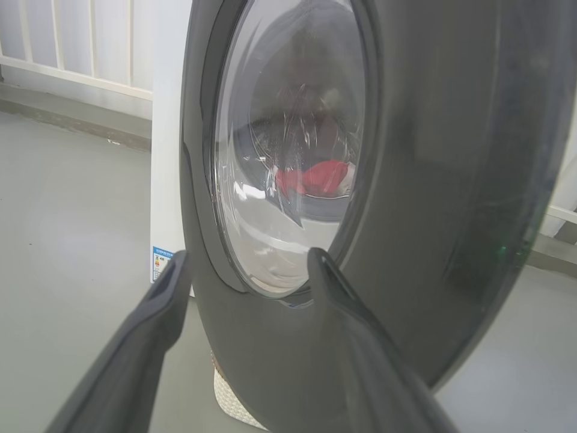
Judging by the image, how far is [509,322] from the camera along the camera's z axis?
92.3 centimetres

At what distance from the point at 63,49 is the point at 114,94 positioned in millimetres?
242

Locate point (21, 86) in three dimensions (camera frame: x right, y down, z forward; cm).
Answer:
(-123.7, -60.7, 115.8)

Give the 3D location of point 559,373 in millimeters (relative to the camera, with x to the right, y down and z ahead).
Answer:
(686, 397, 797)

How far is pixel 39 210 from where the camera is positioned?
0.760m

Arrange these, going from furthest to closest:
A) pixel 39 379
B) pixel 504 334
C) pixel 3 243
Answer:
1. pixel 504 334
2. pixel 3 243
3. pixel 39 379

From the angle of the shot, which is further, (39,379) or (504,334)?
(504,334)

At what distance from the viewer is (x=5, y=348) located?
1.471 ft

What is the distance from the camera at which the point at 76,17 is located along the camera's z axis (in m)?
0.950

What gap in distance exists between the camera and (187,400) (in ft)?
1.582

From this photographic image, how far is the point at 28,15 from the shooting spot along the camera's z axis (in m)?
0.961

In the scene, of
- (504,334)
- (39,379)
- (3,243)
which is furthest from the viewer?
(504,334)

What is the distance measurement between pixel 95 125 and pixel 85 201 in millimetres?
450

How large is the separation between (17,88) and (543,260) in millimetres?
2438

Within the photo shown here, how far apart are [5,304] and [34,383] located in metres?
0.207

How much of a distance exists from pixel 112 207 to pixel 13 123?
2.570 feet

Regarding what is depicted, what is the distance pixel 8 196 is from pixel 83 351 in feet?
2.071

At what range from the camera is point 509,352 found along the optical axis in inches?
31.99

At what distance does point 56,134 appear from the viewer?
1111 mm

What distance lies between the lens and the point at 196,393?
1.626 ft

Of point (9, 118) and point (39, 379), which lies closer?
point (39, 379)

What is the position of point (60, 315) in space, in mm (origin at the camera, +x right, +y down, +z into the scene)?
(-460, 203, 533)

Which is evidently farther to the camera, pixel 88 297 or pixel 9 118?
pixel 9 118
